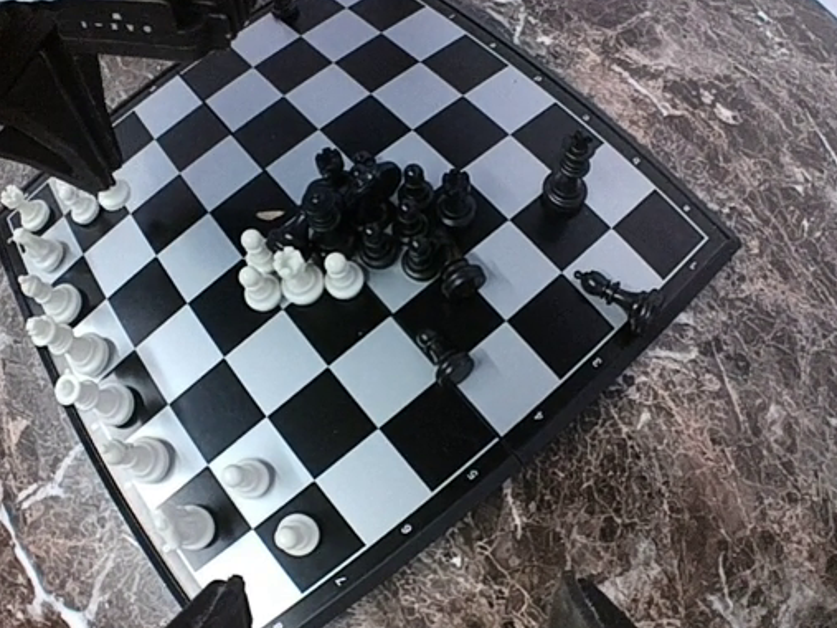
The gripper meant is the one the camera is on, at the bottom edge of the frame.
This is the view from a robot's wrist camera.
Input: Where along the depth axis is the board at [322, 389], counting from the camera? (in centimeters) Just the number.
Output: 21.9
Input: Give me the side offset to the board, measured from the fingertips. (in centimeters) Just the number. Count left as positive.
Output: +3.0
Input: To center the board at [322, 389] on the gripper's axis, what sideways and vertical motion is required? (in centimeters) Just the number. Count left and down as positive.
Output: [+3.0, +3.0]
